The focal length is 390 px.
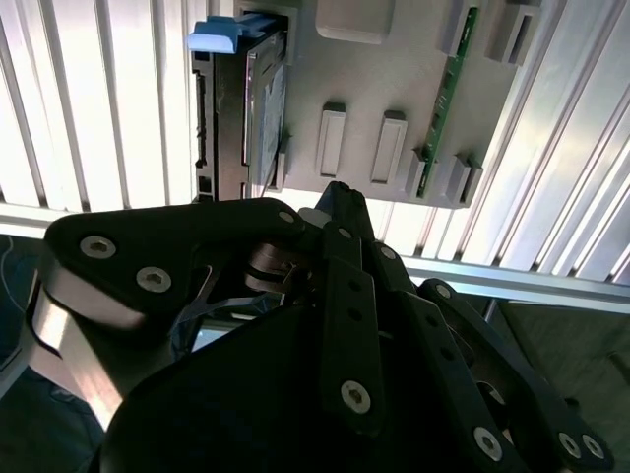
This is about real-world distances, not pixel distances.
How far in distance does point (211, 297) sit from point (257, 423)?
47mm

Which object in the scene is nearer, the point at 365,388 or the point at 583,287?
the point at 365,388

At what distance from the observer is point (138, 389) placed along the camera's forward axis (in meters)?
0.060

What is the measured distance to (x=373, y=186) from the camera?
327 millimetres

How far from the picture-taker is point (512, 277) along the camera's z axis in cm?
39.0

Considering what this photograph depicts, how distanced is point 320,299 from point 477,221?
0.306 meters

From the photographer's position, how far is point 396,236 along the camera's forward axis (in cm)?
36.9

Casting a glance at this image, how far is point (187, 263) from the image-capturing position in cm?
8.3

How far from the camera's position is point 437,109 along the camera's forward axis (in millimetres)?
289

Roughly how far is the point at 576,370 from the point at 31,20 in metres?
1.833

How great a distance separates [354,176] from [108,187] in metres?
0.222

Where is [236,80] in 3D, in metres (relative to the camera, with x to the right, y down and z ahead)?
(-0.030, -0.060, 0.151)

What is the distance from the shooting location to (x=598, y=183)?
332 mm

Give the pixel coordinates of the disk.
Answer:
(265,109)

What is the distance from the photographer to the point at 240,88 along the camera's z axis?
153mm

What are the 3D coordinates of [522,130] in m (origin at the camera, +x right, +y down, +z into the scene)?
(0.167, -0.083, 0.311)

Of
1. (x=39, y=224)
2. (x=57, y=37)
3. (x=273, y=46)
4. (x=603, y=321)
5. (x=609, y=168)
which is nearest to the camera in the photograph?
(x=273, y=46)

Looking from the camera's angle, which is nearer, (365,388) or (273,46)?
(365,388)
